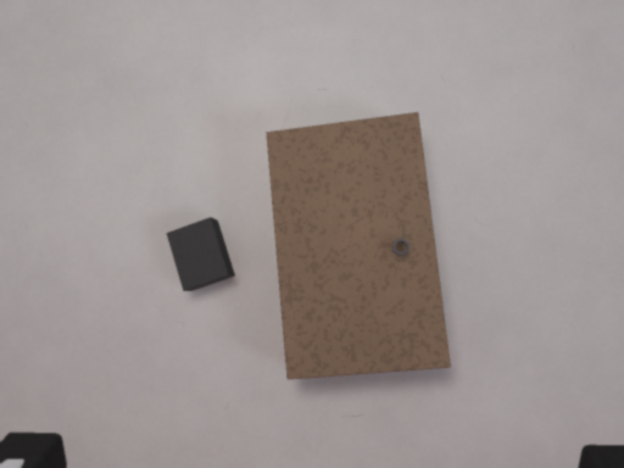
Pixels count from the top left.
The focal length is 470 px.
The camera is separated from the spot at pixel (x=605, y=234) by 311 millimeters.
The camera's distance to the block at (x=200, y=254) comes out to 324 millimeters.
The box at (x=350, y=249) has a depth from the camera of 294 millimeters.
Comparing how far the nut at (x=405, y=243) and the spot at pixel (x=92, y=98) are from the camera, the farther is the spot at pixel (x=92, y=98).
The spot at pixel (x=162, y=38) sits 366 millimeters from the camera.
